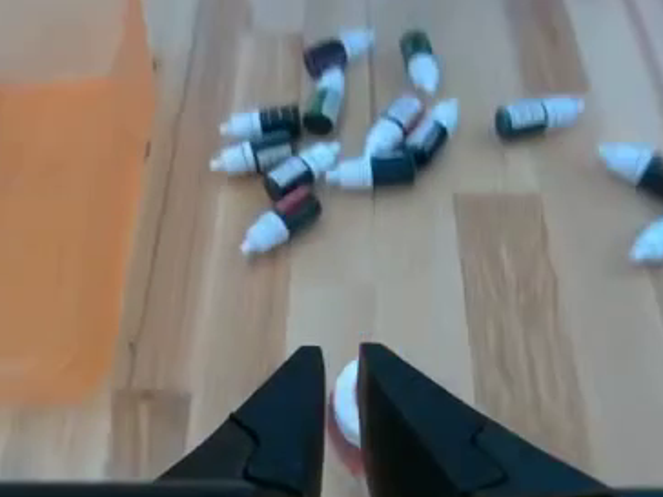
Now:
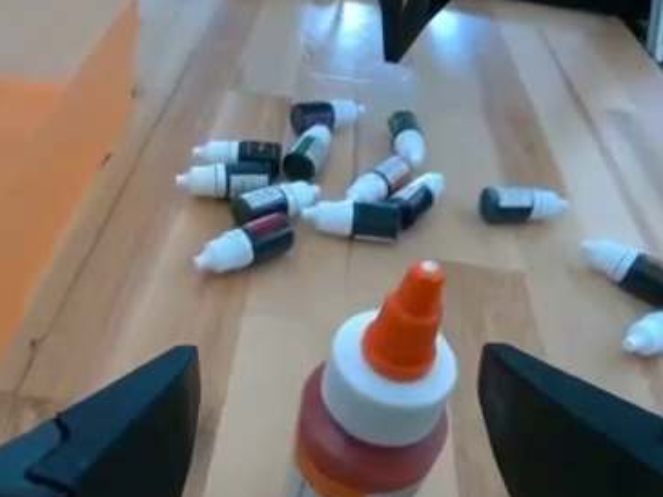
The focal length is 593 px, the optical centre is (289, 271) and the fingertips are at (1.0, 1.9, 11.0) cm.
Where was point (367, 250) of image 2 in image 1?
[389, 196]
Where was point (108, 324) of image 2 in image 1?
[184, 317]
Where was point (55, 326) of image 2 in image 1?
[144, 326]
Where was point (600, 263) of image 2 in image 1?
[616, 167]
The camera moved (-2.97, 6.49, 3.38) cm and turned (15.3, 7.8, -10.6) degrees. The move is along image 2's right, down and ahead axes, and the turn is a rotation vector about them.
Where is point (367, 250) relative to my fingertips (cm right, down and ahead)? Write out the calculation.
In image 1: (389, 196)
Lens distortion: small
Without the rotation = (389, 196) rotated by (-15.3, -7.8, 10.6) degrees = (305, 367)
Disparity in y = 367 - 250 = 117 px
Pixels from centre = 367 - 271 = 96 px
Depth = (focal length · move down - pixels from centre · move ahead) / disparity = (593 · 6.49 - 96 · 3.38) / 117 = (3848.57 - 324.48) / 117 = 3524.09 / 117 = 30.1 cm
Right of the camera = (x - centre x) · depth / focal length = (367 - 289) · 30.1 / 593 = 4.0 cm
Down from the camera = (y - centre y) · depth / focal length = (250 - 271) · 30.1 / 593 = -1.1 cm
Offset = (right, down, depth) - fingertips = (4.0, -1.1, 30.1) - (1.0, 1.9, 11.0) = (3.0, -3.0, 19.1) cm
Between the fingers? no
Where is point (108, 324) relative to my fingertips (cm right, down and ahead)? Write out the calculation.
In image 1: (184, 317)
Lens distortion: small
Without the rotation = (184, 317) rotated by (-15.3, -7.8, 10.6) degrees = (67, 457)
Disparity in y = 457 - 324 = 133 px
Pixels from centre = 457 - 271 = 186 px
Depth = (focal length · move down - pixels from centre · move ahead) / disparity = (593 · 6.49 - 186 · 3.38) / 133 = (3848.57 - 628.68) / 133 = 3219.89 / 133 = 24.2 cm
Right of the camera = (x - centre x) · depth / focal length = (108 - 289) · 24.2 / 593 = -7.4 cm
Down from the camera = (y - centre y) · depth / focal length = (324 - 271) · 24.2 / 593 = 2.2 cm
Offset = (right, down, depth) - fingertips = (-7.4, 2.2, 24.2) - (1.0, 1.9, 11.0) = (-8.4, 0.3, 13.2) cm
Between the fingers? no
